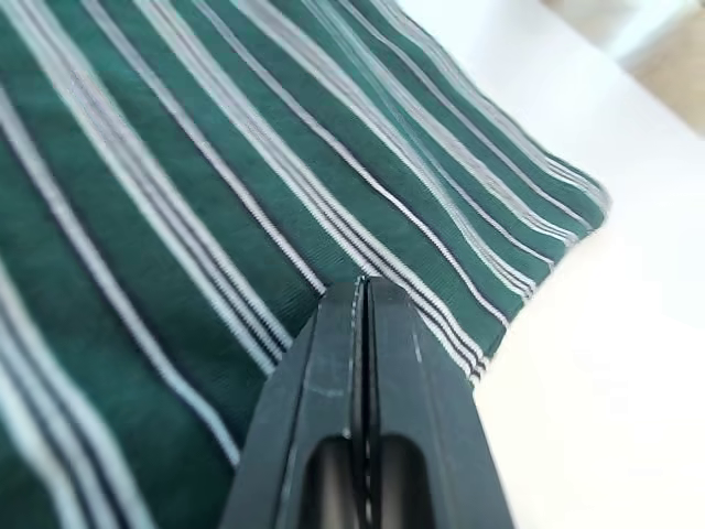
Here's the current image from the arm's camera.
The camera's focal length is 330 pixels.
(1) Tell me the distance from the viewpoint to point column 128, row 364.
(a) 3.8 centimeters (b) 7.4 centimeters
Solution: b
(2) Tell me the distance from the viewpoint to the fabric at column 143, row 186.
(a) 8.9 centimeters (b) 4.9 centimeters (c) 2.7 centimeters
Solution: a
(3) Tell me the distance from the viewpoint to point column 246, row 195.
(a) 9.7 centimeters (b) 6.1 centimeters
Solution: a
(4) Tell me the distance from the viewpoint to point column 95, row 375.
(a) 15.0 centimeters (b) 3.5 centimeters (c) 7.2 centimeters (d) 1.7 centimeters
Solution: c
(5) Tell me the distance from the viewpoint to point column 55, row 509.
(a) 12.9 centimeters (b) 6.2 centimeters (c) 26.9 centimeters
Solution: b
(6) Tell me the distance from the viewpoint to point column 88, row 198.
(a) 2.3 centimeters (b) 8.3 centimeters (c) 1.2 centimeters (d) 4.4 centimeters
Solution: b
